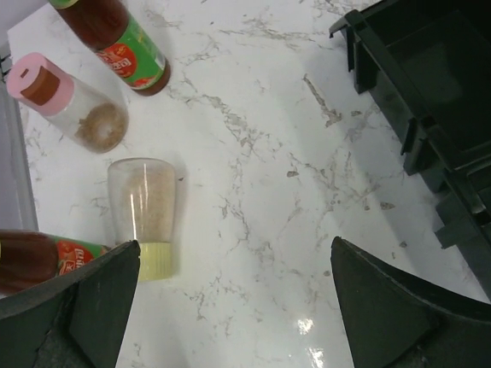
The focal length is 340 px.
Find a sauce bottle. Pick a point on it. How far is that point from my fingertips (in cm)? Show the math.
Where the fingertips would meet: at (234, 248), depth ~ 14.9 cm
Sauce bottle: at (102, 23), depth ~ 28.9 cm
Ahead = object depth - fingertip depth = 28.9 - 14.9 = 14.0 cm
Right of the fingertips ~ -11.6 cm
Down from the fingertips ~ -17.8 cm
Straight-line distance = sqrt(ahead**2 + right**2 + down**2) = sqrt(14.0**2 + (-11.6)**2 + (-17.8)**2) = 25.4 cm
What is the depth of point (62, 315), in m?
0.086
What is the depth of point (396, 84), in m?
0.215
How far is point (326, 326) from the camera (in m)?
0.268
